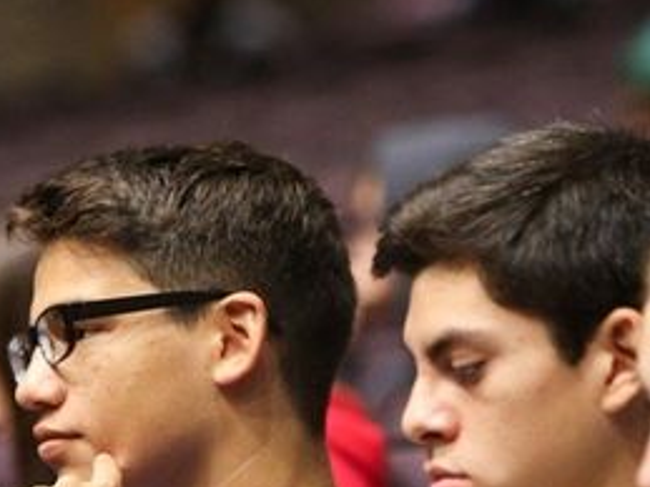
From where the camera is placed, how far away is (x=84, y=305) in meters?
5.21

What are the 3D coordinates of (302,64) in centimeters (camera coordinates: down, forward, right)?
(-73, 2108, -9)

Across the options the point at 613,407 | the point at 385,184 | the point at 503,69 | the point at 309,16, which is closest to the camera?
the point at 613,407

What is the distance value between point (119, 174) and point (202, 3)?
16347 millimetres

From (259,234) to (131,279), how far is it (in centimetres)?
16

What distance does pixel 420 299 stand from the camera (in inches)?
182

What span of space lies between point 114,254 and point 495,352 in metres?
0.88

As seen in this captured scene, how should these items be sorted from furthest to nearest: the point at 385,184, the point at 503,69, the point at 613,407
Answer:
the point at 503,69 > the point at 385,184 > the point at 613,407

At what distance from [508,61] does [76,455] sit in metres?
13.5

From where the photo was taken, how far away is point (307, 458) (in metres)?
5.30

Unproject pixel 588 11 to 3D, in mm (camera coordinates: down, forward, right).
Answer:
(-870, 19490, 988)

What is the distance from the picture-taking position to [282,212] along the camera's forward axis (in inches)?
211

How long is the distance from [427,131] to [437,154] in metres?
0.59

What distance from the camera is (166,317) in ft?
17.1

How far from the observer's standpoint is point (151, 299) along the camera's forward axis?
5.20 m

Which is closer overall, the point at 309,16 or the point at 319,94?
the point at 319,94

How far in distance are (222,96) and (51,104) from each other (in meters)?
1.60

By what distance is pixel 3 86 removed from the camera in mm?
26243

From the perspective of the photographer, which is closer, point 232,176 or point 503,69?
point 232,176

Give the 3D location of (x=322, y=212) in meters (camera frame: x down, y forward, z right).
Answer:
(-0.03, 5.43, 0.00)

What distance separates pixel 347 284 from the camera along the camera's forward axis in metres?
5.49

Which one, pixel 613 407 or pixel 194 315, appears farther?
pixel 194 315

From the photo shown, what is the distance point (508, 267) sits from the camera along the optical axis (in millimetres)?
4495
